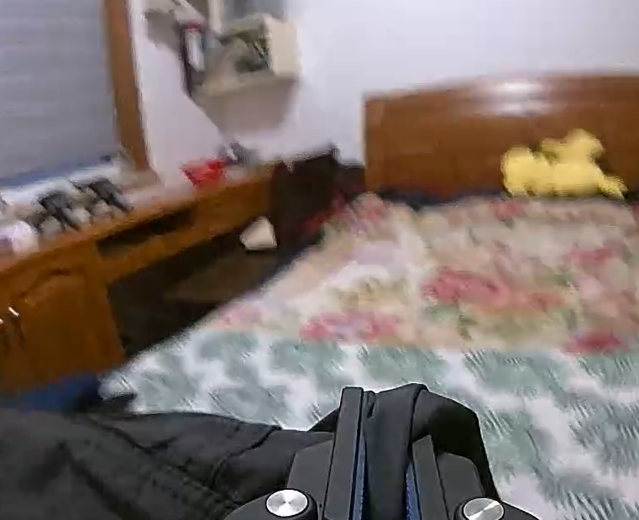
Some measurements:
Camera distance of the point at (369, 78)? 2.30 m.
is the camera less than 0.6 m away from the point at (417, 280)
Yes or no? No.
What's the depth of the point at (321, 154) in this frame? 1.93 m.
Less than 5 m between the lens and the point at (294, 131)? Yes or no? Yes.
